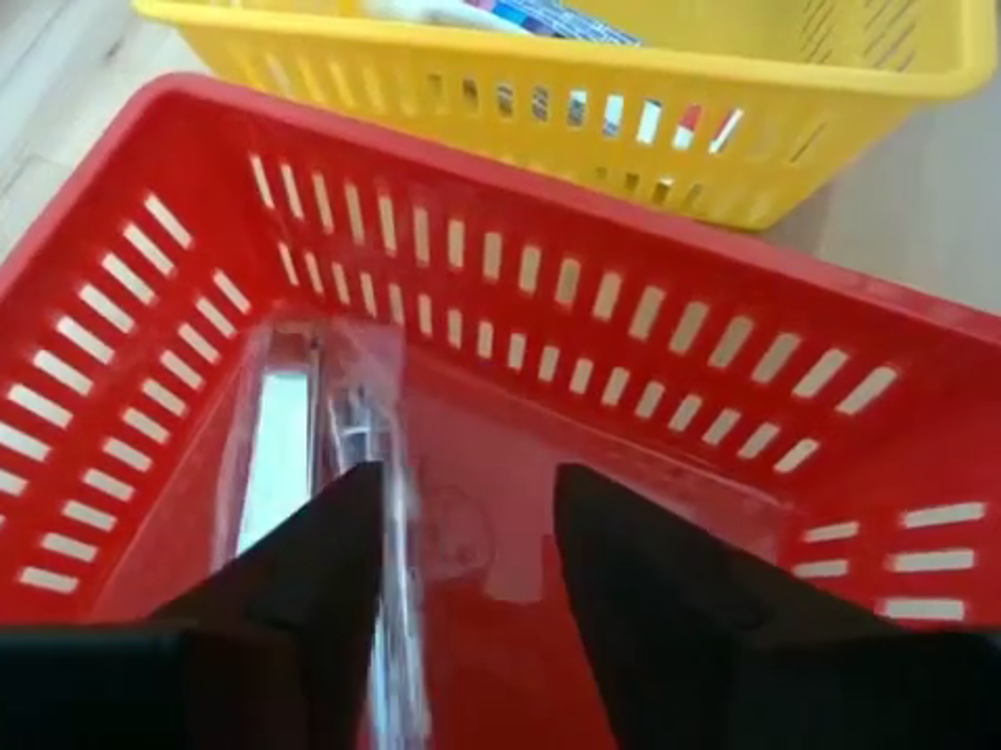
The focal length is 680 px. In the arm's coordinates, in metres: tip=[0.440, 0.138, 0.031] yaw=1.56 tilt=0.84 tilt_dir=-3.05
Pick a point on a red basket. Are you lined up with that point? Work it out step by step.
Red basket: pixel (839, 409)
Spot straight below the gripper: (481, 546)
Gap right in the image ≈ 0.061 m
Gap up in the image ≈ 0.013 m
Image right, in the arm's axes = (cos(yaw), sin(yaw)) = (cos(1.56), sin(1.56)) = (0.011, 1.000)
Image up, in the arm's axes = (-sin(yaw), cos(yaw)) = (-1.000, 0.011)
Move = gap right · image right + gap up · image up = 0.061 · (0.011, 1.000) + 0.013 · (-1.000, 0.011) = (-0.012, 0.061) m
New position = tip + move = (0.440, 0.138) + (-0.012, 0.061) = (0.428, 0.199) m
Distance to move = √((-0.012)² + 0.061²) = 0.062 m
Lined up (within 0.02 m)? 0.062 ≥ 0.02, so no
